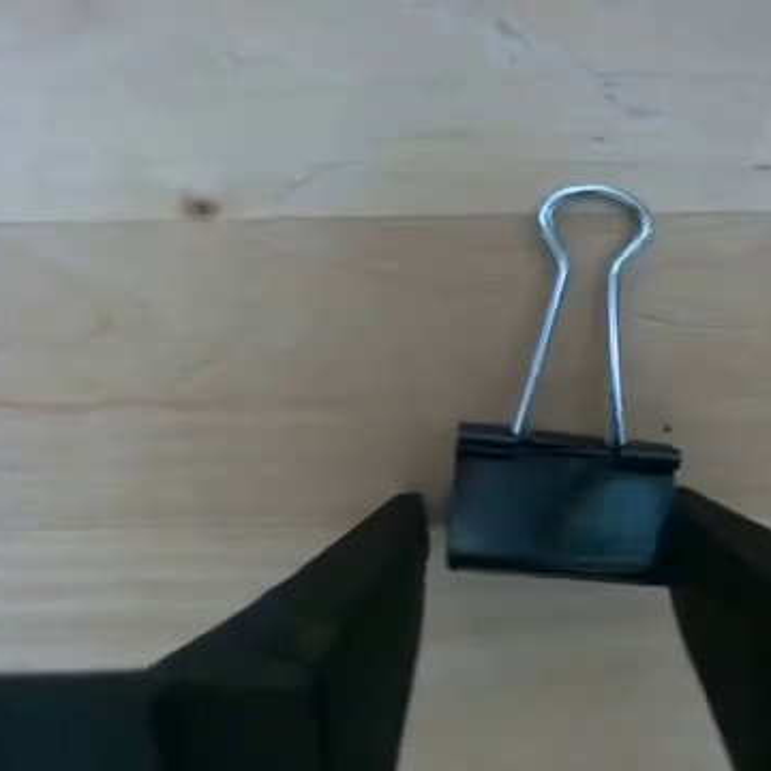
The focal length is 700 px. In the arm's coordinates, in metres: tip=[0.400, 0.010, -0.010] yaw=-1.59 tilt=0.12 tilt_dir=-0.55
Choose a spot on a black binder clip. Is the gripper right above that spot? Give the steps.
Black binder clip: pixel (560, 497)
Where the gripper would land: (536, 513)
Gap right in the picture ≈ 0.002 m
Gap up in the picture ≈ 0.007 m
Picture right, in the arm's axes = (cos(yaw), sin(yaw)) = (cos(-1.59), sin(-1.59)) = (-0.019, -1.000)
Picture up, in the arm's axes = (-sin(yaw), cos(yaw)) = (1.000, -0.019)
Move = gap right × picture right + gap up × picture up = 0.002 × (-0.019, -1.000) + 0.007 × (1.000, -0.019) = (0.007, -0.002) m
Target = tip + move = (0.400, 0.010) + (0.007, -0.002) = (0.407, 0.008) m
Length of the move = √(0.007² + (-0.002)²) = 0.007 m
Lined up (within 0.02 m)? 0.007 < 0.02, so yes
